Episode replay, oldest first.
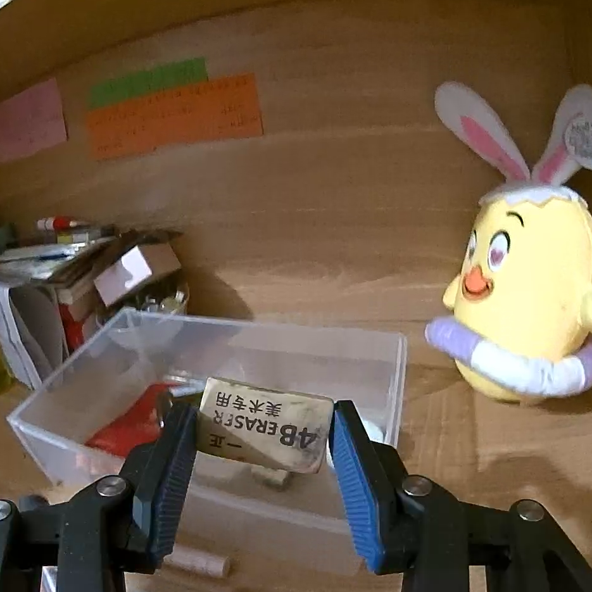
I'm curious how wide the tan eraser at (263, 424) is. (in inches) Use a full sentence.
To grasp the tan eraser at (263, 424), the gripper must open about 1 inch.

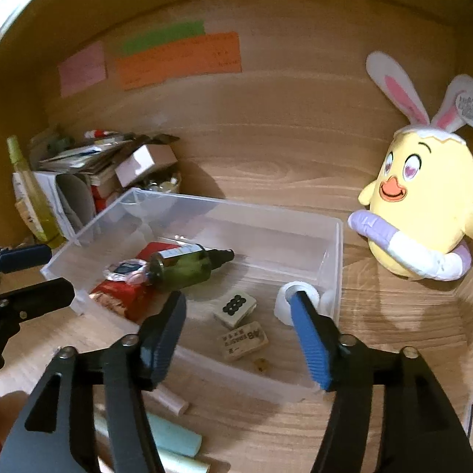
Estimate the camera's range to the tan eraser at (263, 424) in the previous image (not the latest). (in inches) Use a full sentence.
The depth of the tan eraser at (263, 424) in the previous image (not the latest) is 4 inches.

